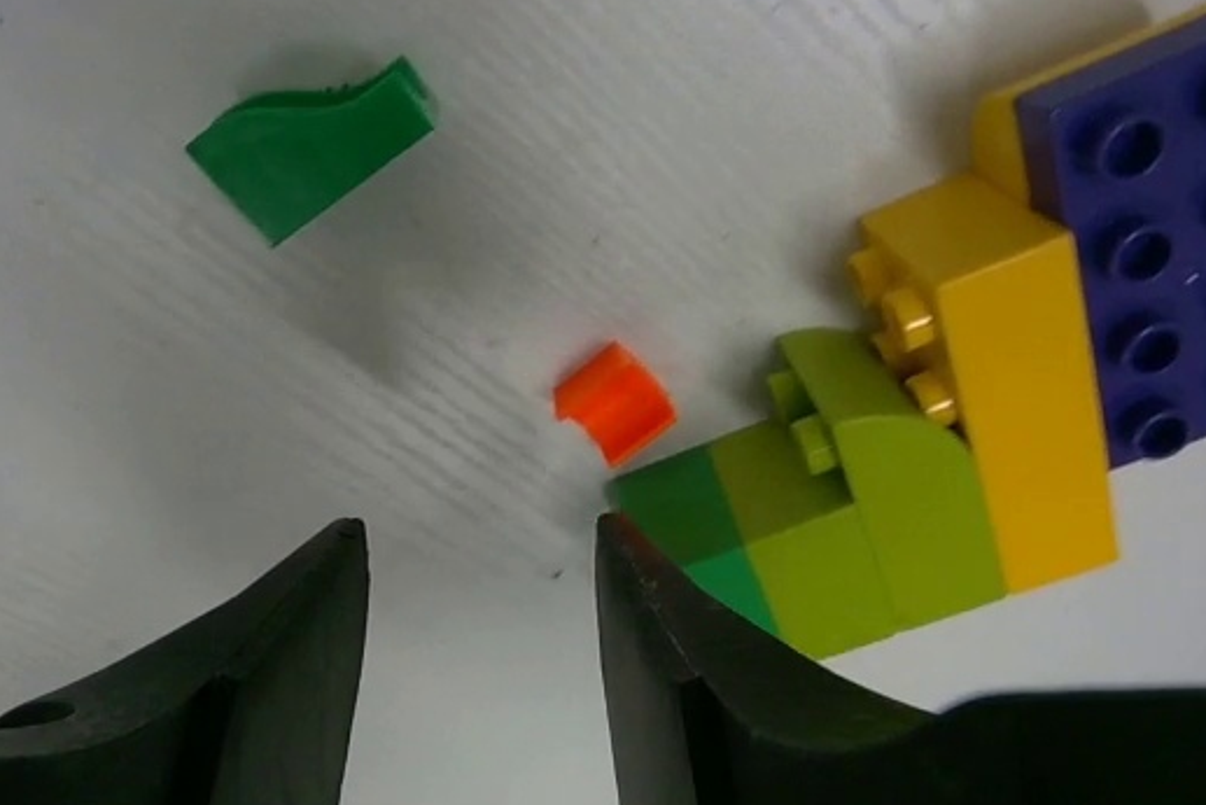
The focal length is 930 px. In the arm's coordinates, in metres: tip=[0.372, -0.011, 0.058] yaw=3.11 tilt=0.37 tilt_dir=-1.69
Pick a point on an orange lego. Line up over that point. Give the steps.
Orange lego: at (614, 397)
Spot straight below the gripper: (480, 444)
Error right in the image ≈ 0.024 m
Error up in the image ≈ 0.011 m
Image right, in the arm's axes = (cos(yaw), sin(yaw)) = (cos(3.11), sin(3.11)) = (-1.000, 0.032)
Image up, in the arm's axes = (-sin(yaw), cos(yaw)) = (-0.032, -1.000)
Move = error right × image right + error up × image up = 0.024 × (-1.000, 0.032) + 0.011 × (-0.032, -1.000) = (-0.024, -0.010) m
Goal = tip + move = (0.372, -0.011) + (-0.024, -0.010) = (0.348, -0.021) m
Length of the move = √((-0.024)² + (-0.010)²) = 0.026 m
Lined up before the move (within 0.02 m)? 0.026 ≥ 0.02, so no
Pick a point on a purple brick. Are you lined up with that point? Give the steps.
Purple brick: at (1139, 143)
Spot straight below the gripper: (480, 444)
Error right in the image ≈ 0.087 m
Error up in the image ≈ 0.061 m
Image right, in the arm's axes = (cos(yaw), sin(yaw)) = (cos(3.11), sin(3.11)) = (-1.000, 0.032)
Image up, in the arm's axes = (-sin(yaw), cos(yaw)) = (-0.032, -1.000)
Move = error right × image right + error up × image up = 0.087 × (-1.000, 0.032) + 0.061 × (-0.032, -1.000) = (-0.089, -0.058) m
Goal = tip + move = (0.372, -0.011) + (-0.089, -0.058) = (0.283, -0.069) m
Length of the move = √((-0.089)² + (-0.058)²) = 0.106 m
Lined up (within 0.02 m)? 0.106 ≥ 0.02, so no
